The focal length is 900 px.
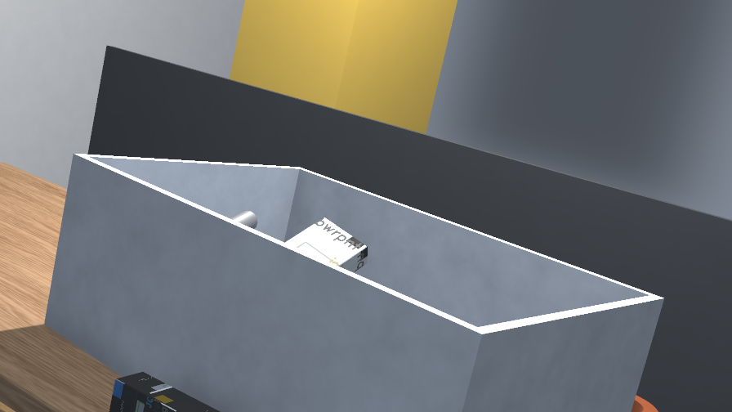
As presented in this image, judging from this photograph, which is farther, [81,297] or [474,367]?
[81,297]

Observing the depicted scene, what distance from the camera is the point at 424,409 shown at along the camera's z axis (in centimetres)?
75.7

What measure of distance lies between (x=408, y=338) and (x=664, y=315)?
79.9 centimetres

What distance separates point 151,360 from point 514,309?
455mm

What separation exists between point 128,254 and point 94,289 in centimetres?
7.9

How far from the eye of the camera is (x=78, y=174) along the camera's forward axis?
1078 millimetres

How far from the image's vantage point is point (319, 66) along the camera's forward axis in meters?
2.036

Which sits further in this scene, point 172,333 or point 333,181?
point 333,181

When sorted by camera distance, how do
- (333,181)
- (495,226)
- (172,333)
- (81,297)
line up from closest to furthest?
(172,333) → (81,297) → (333,181) → (495,226)

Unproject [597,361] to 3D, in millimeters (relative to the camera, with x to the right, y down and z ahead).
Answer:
(241, 162, 931)

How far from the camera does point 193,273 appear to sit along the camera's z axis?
0.944 meters

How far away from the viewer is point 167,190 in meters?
1.195

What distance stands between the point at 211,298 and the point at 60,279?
0.275m

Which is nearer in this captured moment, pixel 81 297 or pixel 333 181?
pixel 81 297

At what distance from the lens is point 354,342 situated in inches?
31.72

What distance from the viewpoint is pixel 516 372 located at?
31.13 inches

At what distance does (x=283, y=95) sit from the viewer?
1.848 m

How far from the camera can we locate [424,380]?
2.484 ft

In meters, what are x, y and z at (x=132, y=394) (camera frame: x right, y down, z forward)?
(-0.234, 0.189, 0.896)

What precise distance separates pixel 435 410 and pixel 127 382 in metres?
0.337

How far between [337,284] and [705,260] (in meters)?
0.800

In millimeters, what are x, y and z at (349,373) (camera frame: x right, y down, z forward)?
(-15, 152, 809)

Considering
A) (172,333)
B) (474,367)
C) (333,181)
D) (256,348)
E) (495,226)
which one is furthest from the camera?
(495,226)
